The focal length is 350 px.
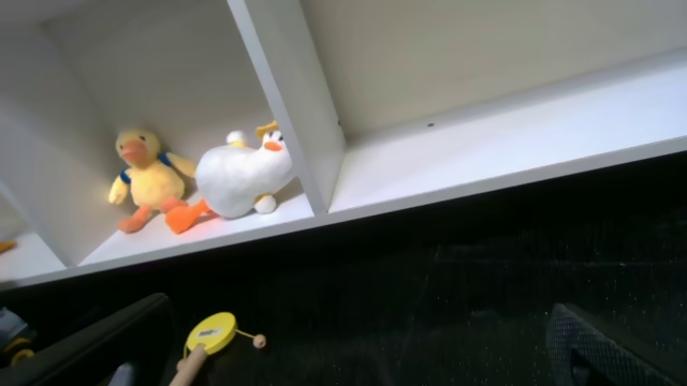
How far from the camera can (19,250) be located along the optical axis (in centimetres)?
50.7

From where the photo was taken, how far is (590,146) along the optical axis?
28.2 centimetres

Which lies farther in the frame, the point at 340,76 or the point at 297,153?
the point at 340,76

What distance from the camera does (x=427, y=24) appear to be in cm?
41.6

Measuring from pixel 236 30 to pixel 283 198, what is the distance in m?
0.210

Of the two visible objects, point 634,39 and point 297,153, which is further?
point 634,39

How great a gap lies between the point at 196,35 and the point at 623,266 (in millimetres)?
489

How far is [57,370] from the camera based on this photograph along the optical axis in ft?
0.184

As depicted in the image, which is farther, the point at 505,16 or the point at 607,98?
the point at 505,16

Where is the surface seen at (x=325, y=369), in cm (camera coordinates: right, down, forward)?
(-1.3, 14.1, 28.5)

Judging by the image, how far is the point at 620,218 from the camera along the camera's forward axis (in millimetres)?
327

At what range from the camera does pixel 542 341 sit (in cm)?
9.3

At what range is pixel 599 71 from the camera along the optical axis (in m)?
0.421

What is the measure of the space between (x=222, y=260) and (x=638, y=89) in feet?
1.703

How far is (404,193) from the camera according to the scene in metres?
0.310

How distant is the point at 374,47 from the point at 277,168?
208 millimetres

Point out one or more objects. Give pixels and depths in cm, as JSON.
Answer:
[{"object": "rattle", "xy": [215, 338], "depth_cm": 34.1}]

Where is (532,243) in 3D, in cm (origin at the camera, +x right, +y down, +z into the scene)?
(18.2, 4.5, 33.4)
